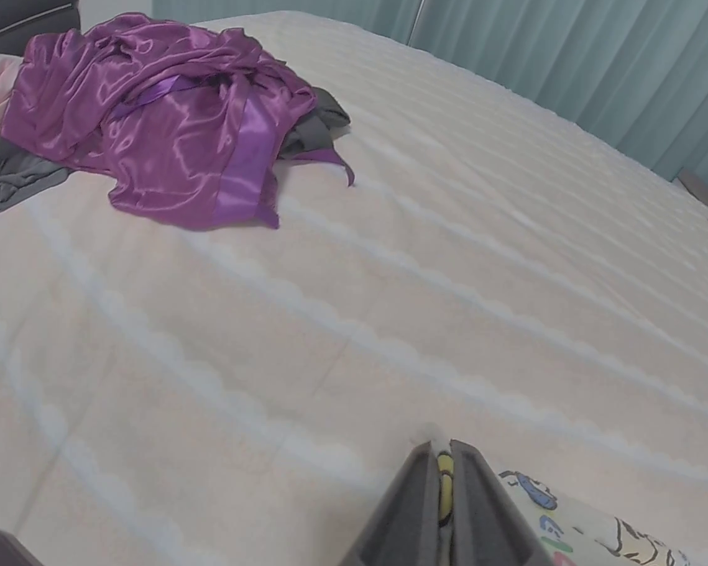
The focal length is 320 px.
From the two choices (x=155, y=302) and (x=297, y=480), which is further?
(x=155, y=302)

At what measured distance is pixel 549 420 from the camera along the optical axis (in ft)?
0.583

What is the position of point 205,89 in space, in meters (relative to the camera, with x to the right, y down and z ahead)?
(-0.140, -0.166, 0.258)

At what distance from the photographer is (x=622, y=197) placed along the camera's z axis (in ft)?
1.499

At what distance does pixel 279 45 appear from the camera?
60.0 centimetres

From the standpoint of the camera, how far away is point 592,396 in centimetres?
19.1

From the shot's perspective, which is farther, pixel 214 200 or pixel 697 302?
pixel 697 302

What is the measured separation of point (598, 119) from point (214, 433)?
145.0cm

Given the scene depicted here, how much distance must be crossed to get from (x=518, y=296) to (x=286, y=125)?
25.9 cm

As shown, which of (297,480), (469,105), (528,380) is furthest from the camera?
(469,105)

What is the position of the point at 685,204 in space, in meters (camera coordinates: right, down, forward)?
(0.903, -0.227, 0.571)

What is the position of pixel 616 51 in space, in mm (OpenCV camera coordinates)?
(875, -856, 730)

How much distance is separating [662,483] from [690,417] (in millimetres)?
92

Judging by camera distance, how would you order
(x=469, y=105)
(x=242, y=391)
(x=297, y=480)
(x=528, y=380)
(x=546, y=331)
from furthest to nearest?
(x=469, y=105), (x=546, y=331), (x=528, y=380), (x=242, y=391), (x=297, y=480)

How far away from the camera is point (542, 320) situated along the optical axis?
0.770 feet

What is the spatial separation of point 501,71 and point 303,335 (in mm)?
1295

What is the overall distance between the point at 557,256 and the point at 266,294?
28.3 cm

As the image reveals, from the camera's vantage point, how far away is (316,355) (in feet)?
0.639

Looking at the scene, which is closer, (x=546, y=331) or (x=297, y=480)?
(x=297, y=480)

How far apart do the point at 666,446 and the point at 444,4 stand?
141.3 cm

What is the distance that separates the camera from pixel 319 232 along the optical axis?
0.861 ft

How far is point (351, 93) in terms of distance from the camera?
474 millimetres

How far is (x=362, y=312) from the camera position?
0.219 m
